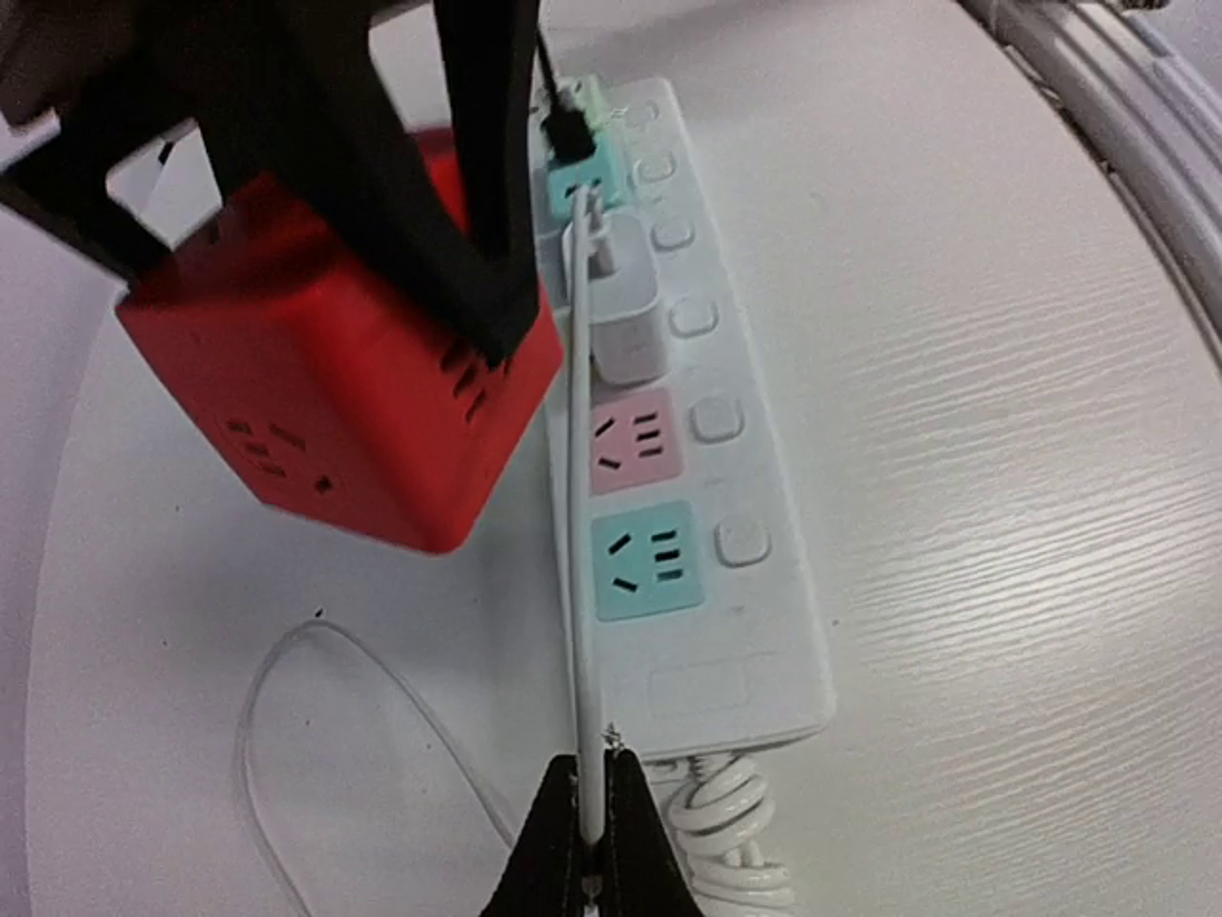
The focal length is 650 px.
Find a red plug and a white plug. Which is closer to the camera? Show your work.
Red plug: at (363, 421), depth ~ 9.4 cm
White plug: at (625, 291), depth ~ 19.1 cm
Comparison: 9.4 < 19.1
Closer: red plug
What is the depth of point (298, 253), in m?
0.085
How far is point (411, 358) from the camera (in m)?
0.098
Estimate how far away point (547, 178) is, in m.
0.219
